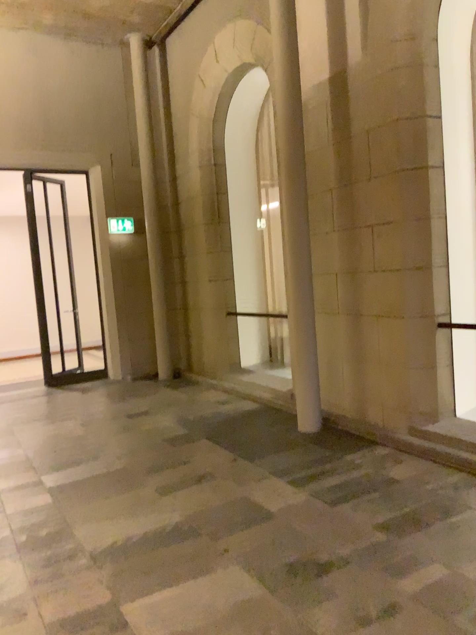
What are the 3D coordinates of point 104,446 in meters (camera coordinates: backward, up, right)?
(-4.70, -1.21, -1.18)

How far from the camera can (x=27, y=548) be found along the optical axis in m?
2.96

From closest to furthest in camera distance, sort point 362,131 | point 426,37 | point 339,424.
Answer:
point 426,37
point 362,131
point 339,424

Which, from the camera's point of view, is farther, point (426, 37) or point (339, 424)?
point (339, 424)

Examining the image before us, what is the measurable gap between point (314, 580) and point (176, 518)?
1052mm

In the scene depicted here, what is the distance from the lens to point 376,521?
9.84 ft

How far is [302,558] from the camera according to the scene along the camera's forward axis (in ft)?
8.73

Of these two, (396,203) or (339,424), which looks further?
(339,424)

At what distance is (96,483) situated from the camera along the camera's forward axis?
3.85m

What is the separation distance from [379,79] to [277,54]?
2.86 ft

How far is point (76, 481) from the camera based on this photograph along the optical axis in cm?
392

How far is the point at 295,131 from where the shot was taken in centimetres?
454

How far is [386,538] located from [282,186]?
2867 millimetres

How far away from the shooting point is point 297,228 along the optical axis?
15.0ft

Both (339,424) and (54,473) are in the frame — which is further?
(339,424)

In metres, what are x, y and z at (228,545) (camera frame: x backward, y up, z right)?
(-2.84, -1.26, -0.05)

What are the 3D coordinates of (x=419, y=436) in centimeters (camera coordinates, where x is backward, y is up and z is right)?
(-415, -99, 143)

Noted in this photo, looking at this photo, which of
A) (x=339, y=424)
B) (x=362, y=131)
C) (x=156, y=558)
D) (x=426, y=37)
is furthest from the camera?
(x=339, y=424)

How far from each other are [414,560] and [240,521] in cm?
100

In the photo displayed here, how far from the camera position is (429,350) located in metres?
4.25

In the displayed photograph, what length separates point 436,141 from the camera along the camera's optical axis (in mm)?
4195

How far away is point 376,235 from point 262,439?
2.00 meters

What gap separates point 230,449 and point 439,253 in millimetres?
2319
